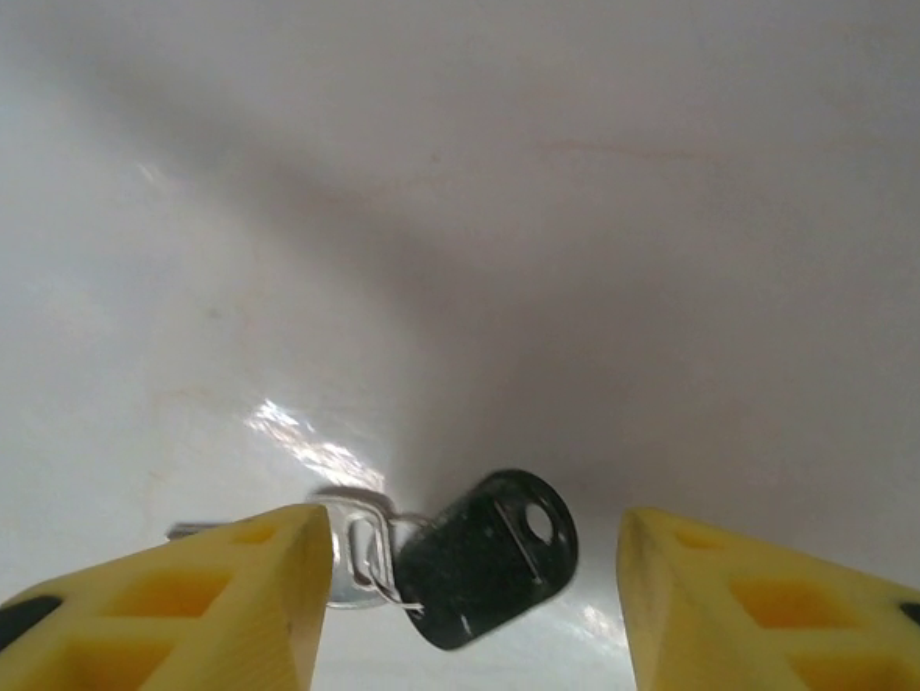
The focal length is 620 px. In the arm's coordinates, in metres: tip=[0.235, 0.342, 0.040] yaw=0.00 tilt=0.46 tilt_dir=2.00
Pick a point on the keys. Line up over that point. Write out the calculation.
Keys: pixel (477, 562)
Going straight down, the gripper lands at: (493, 498)
Gap right in the picture: about -0.003 m
Gap up in the picture: about -0.012 m
Picture right, in the arm's axes = (cos(yaw), sin(yaw)) = (cos(0.00), sin(0.00)) = (1.000, 0.000)
Picture up, in the arm's axes = (-sin(yaw), cos(yaw)) = (0.000, 1.000)
Move = gap right * picture right + gap up * picture up = -0.003 * (1.000, 0.000) + (-0.012) * (0.000, 1.000) = (-0.003, -0.012) m
Goal = tip + move = (0.235, 0.342) + (-0.003, -0.012) = (0.232, 0.330) m
Distance to move = sqrt((-0.003)^2 + (-0.012)^2) = 0.012 m
Lined up before the move (within 0.02 m)? 0.012 < 0.02, so yes
